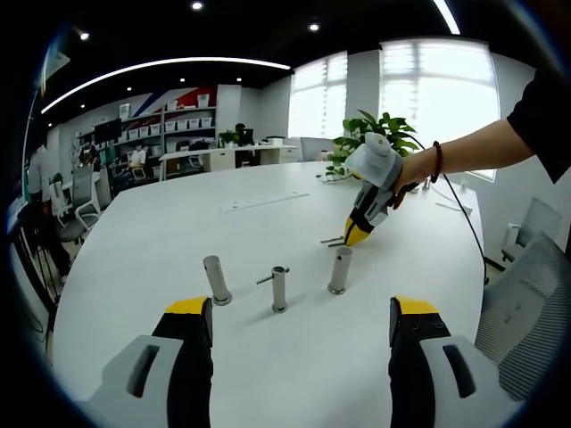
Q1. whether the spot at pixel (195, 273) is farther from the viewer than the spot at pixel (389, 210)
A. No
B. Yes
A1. A

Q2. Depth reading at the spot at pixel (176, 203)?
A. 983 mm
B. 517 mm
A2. B

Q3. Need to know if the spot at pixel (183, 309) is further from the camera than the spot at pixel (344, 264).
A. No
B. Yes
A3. A

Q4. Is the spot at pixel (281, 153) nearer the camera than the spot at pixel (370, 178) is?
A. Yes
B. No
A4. B

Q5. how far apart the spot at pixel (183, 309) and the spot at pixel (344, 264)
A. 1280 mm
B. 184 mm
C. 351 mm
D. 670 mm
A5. B

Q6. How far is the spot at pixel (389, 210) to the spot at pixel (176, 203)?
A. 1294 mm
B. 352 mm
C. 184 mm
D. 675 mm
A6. D

